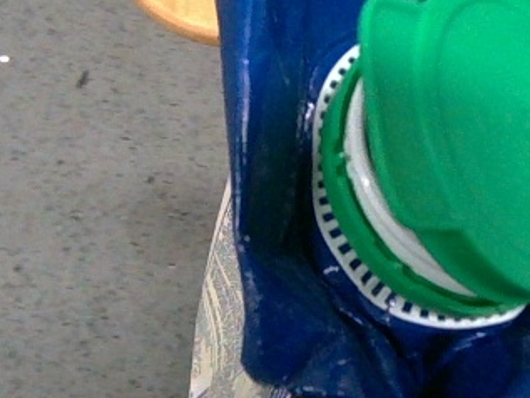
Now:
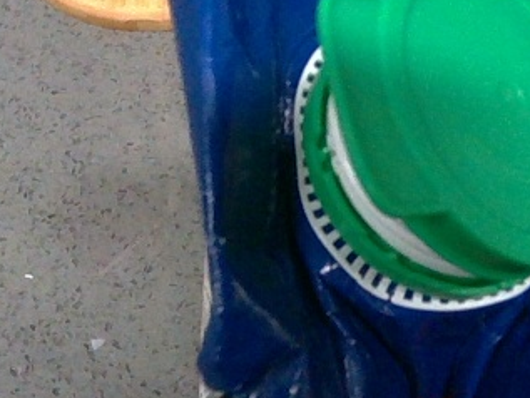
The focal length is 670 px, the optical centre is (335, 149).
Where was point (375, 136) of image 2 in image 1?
moved
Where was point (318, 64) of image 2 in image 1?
moved
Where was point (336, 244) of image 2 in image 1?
moved
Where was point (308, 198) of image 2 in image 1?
moved
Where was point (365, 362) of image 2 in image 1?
moved
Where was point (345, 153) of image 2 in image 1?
moved
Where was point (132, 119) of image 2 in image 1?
hidden
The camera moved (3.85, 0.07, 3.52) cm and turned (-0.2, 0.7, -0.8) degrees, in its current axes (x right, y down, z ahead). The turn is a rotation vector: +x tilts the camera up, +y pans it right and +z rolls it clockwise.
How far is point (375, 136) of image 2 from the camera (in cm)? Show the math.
Match in image 1: it moved, so can't triangulate
Depth ≈ 5.8 cm
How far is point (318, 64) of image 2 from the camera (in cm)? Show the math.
Match in image 1: it moved, so can't triangulate
Depth ≈ 6.7 cm
